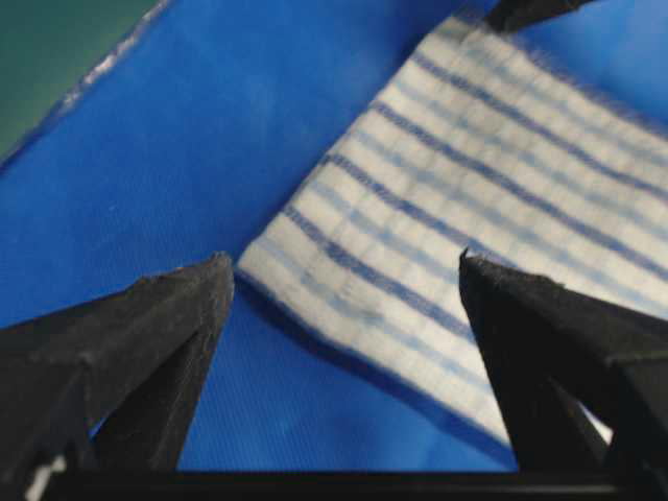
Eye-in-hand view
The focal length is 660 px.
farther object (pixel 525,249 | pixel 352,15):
Pixel 352,15.
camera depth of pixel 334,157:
0.233 metres.
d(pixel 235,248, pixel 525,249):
0.097 metres.
